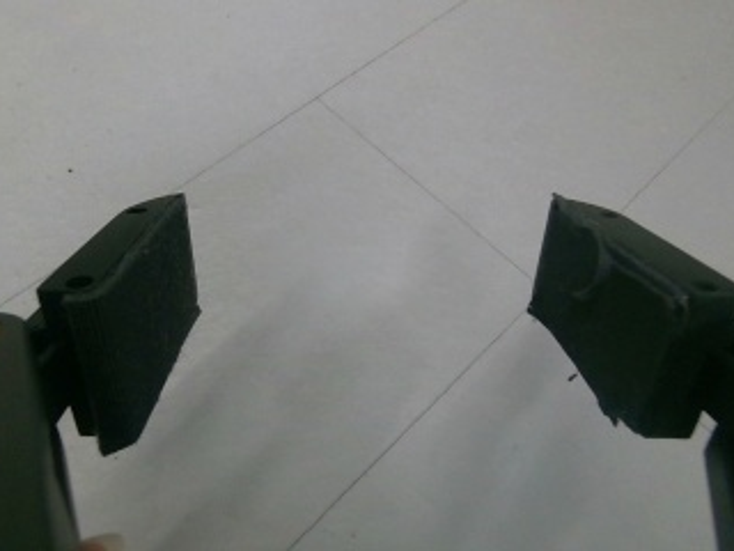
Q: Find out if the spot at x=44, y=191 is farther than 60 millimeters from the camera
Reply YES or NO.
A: YES
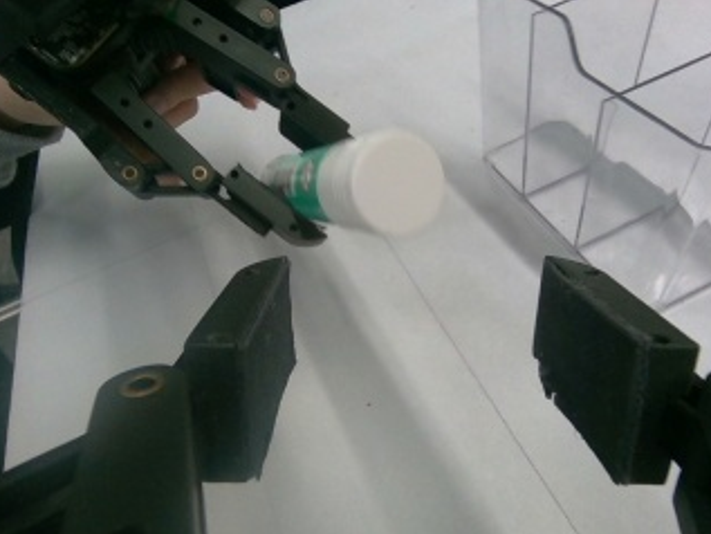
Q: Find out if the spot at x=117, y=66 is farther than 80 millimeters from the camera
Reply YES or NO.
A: YES
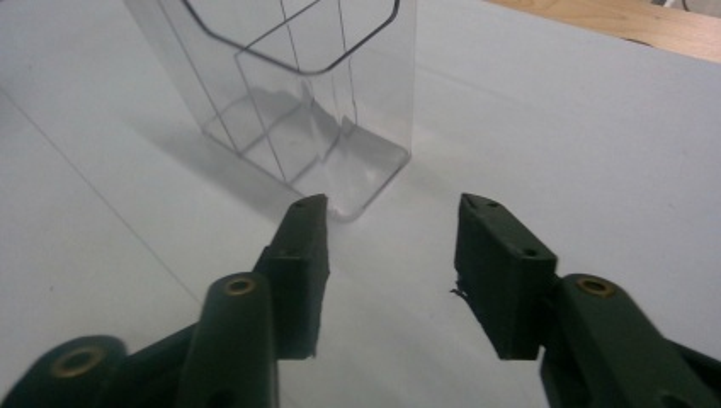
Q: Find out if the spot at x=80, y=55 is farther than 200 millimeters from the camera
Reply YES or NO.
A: YES
